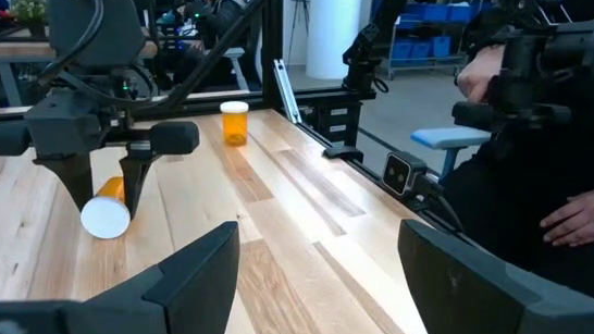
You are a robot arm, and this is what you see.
What width must the gripper clear to close on the white cap seen at (106, 217) in cm? Format: JSON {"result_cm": 4.7}
